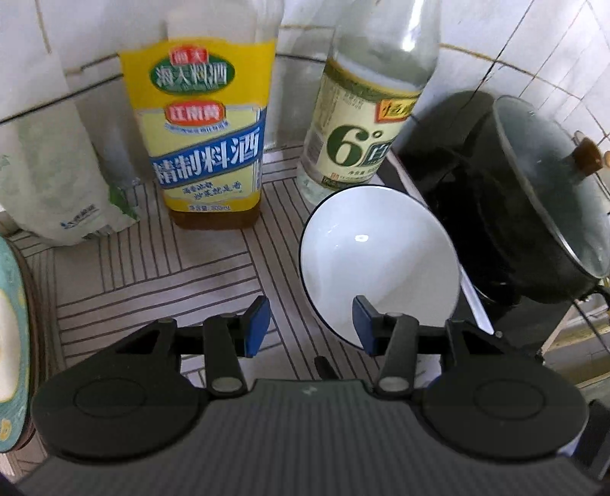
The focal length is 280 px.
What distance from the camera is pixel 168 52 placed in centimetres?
8.8

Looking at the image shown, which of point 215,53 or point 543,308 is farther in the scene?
point 543,308

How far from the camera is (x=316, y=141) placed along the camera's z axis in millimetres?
197

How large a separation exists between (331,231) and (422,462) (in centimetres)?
17.1

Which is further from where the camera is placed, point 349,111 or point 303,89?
point 303,89

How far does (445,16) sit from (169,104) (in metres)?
0.26

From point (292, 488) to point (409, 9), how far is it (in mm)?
187

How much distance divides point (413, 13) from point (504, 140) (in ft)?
0.55

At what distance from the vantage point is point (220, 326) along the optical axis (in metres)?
0.09

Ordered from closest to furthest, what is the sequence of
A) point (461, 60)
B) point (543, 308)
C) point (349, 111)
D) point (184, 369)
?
1. point (349, 111)
2. point (184, 369)
3. point (461, 60)
4. point (543, 308)

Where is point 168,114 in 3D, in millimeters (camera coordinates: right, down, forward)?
(-68, -63, 118)

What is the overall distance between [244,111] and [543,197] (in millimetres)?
380

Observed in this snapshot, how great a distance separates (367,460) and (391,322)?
6.7 centimetres

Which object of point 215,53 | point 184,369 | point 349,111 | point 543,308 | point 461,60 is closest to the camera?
point 215,53

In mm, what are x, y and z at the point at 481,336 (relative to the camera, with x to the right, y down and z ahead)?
(57, 31, 78)

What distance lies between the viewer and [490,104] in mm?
350

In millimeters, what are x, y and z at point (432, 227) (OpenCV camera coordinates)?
(95, -12, 204)

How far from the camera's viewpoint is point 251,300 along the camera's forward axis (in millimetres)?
212

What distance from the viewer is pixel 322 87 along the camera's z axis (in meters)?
0.16

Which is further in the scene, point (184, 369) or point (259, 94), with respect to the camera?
point (184, 369)

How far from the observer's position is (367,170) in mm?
208

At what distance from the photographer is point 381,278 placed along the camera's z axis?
233 millimetres

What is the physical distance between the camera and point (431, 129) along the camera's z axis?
0.36 meters
